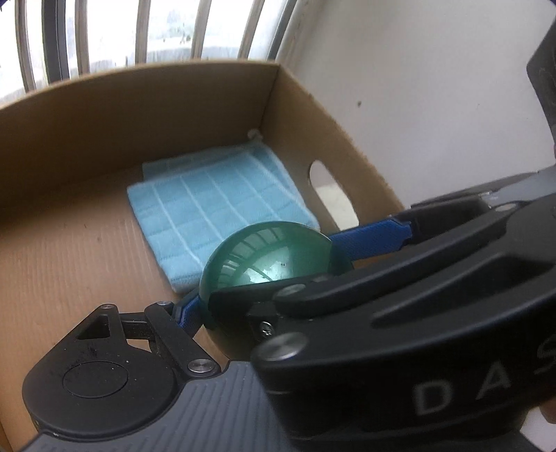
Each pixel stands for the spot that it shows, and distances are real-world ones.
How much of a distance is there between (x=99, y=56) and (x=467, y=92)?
2.422 feet

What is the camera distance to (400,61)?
48.2 centimetres

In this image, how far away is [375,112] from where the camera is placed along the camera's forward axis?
0.60 m

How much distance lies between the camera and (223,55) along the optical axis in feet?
1.61

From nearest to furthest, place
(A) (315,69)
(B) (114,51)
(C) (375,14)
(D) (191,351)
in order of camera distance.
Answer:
(D) (191,351)
(B) (114,51)
(C) (375,14)
(A) (315,69)

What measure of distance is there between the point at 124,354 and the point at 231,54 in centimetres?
62.5

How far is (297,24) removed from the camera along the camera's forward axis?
0.52 metres

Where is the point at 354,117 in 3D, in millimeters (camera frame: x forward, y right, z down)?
(660, 204, -305)

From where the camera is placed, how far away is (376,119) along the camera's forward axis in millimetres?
609

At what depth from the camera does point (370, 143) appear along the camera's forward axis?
0.66m

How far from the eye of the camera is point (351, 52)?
562mm

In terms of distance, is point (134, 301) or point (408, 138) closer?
point (134, 301)

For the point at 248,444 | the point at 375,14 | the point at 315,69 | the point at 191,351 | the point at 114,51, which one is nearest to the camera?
the point at 248,444

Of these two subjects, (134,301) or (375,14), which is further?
(375,14)

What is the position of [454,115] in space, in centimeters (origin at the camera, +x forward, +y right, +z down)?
(43.7, 38.2, -24.5)

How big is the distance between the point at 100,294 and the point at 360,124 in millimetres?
698

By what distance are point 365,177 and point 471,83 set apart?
0.44m

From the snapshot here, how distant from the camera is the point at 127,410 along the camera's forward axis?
1.56 inches

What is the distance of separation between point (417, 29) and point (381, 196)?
523 millimetres

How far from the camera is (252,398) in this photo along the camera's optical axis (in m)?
0.05

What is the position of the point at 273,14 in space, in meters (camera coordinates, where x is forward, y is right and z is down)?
(0.462, -0.018, -0.504)

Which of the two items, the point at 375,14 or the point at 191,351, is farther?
the point at 375,14

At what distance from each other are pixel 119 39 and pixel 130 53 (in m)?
0.04
